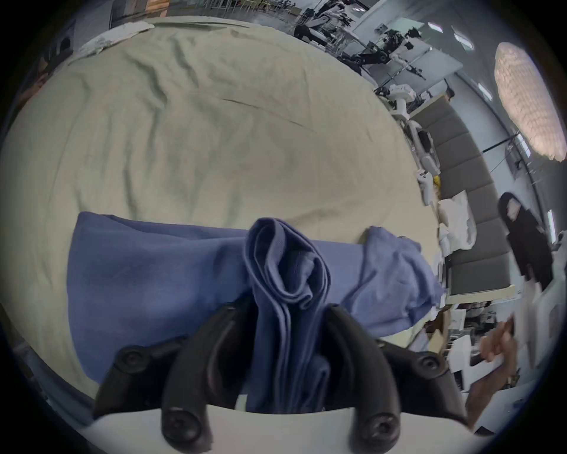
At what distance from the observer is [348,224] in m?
0.203

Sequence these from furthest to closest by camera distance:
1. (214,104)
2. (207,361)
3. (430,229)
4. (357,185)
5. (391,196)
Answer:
1. (430,229)
2. (391,196)
3. (357,185)
4. (214,104)
5. (207,361)

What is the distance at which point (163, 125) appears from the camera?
121mm

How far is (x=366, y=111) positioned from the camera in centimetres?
36.9

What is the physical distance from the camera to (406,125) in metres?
0.565

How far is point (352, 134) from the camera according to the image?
0.275 meters

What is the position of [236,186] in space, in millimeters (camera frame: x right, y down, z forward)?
(-43, -38, 146)

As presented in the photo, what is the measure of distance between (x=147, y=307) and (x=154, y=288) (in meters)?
0.015

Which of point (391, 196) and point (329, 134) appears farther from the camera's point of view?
point (391, 196)

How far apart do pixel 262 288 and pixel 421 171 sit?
64.1cm

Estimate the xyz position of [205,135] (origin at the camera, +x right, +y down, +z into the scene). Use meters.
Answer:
(-0.079, -0.093, 0.142)

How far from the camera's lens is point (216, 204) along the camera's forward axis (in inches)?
5.24

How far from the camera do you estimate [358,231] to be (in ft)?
0.687

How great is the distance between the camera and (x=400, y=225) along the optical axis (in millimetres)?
282

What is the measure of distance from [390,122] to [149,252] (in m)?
0.766

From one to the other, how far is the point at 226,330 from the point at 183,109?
21.1 cm

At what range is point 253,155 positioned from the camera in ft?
0.529

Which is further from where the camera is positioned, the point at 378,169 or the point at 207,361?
the point at 378,169

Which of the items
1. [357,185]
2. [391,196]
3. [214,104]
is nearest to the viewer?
[214,104]

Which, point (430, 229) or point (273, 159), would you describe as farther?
point (430, 229)

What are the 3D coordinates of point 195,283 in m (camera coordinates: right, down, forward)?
(-0.060, 0.038, 0.099)

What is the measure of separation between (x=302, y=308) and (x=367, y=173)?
261mm

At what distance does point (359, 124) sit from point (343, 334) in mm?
401
